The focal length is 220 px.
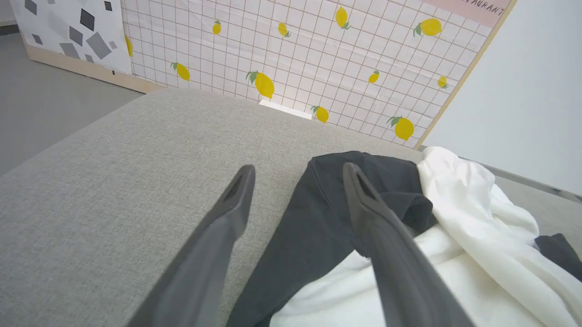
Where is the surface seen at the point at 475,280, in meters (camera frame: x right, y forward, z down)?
(0.159, 0.183, 0.108)

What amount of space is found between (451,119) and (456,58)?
39.7 centimetres

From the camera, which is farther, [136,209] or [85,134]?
[85,134]

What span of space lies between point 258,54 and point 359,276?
0.833m

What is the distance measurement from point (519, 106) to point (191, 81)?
1.454 metres

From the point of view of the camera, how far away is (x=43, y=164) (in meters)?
0.212

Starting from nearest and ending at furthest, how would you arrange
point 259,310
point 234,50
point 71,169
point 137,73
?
point 259,310 < point 71,169 < point 234,50 < point 137,73

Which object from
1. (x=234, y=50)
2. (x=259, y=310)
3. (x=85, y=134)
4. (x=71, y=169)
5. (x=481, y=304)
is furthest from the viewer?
(x=234, y=50)

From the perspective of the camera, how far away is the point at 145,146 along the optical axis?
26.4 centimetres

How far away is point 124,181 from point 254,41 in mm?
741

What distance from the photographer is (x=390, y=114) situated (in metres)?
0.889

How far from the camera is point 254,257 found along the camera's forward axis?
0.183m

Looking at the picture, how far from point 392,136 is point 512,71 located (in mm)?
563

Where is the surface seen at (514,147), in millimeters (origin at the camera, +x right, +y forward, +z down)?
(1122, 1070, -35)

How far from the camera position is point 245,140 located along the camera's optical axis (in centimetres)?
31.2

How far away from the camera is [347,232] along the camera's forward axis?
201mm

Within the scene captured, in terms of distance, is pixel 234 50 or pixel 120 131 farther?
pixel 234 50

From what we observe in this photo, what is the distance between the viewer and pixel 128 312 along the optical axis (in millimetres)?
138

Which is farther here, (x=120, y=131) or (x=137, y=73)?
(x=137, y=73)

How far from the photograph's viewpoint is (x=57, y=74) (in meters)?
1.011

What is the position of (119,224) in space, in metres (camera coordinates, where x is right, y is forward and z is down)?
(-0.142, 0.183, 0.058)

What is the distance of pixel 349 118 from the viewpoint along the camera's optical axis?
3.040 ft

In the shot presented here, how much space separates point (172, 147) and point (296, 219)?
0.177 metres
